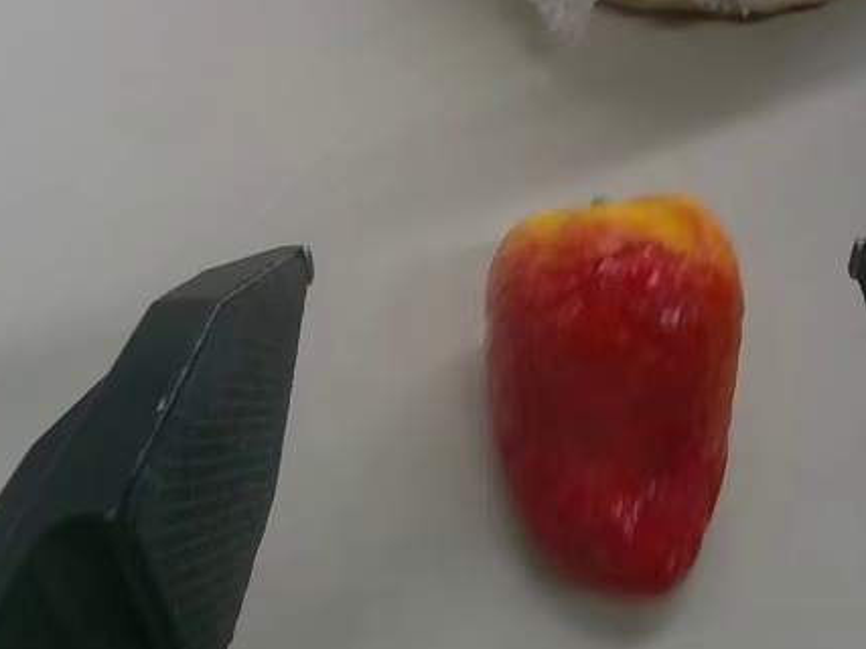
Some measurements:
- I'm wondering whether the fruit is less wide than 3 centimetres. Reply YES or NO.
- NO
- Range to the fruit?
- 12.7 centimetres
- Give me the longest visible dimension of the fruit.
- 6.4 centimetres
